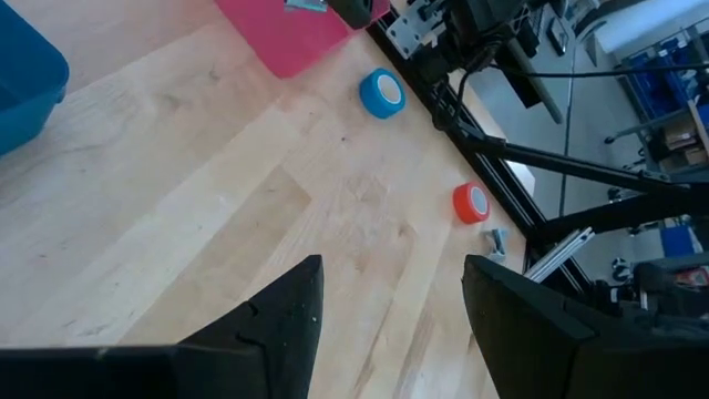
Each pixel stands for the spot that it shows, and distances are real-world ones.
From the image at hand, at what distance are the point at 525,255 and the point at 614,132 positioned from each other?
18.042ft

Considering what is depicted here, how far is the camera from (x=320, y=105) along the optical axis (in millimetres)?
410

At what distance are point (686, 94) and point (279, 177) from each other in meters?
6.226

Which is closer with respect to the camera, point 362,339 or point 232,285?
point 232,285

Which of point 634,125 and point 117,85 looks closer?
point 117,85

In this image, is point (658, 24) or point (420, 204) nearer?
point (420, 204)

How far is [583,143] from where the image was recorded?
3.943m

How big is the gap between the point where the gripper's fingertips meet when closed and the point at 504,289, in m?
0.037

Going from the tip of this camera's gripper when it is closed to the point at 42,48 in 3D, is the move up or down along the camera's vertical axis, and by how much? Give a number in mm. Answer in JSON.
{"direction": "up", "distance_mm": 103}

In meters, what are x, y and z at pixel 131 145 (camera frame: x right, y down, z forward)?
(-0.170, -0.043, 0.267)

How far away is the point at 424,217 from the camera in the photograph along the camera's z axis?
0.474 meters

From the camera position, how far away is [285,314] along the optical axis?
69 mm

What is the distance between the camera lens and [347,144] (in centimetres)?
42.0

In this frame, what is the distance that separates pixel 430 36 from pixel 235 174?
1.389 feet

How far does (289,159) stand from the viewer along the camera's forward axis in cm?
36.0

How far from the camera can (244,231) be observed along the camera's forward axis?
12.03 inches

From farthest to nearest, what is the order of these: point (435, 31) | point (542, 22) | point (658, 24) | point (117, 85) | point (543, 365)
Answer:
point (658, 24) → point (542, 22) → point (435, 31) → point (117, 85) → point (543, 365)

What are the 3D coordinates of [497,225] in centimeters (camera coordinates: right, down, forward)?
(23.5, 3.7, 59.9)

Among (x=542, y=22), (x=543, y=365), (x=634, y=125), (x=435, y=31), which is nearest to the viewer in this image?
(x=543, y=365)

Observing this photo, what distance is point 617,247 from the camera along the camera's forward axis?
12.779 feet

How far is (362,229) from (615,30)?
17.638ft

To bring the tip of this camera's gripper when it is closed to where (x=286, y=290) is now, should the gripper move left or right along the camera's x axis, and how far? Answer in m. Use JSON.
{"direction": "left", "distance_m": 0.026}

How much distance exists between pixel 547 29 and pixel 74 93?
1.048 meters

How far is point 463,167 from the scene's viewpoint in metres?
0.579

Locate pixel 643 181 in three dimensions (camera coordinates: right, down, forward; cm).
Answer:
(40.7, -3.1, 50.5)

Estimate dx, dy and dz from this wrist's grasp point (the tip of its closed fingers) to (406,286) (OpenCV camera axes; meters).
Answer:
(0.046, 0.077, 0.304)

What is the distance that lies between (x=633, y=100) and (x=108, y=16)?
6.662 m
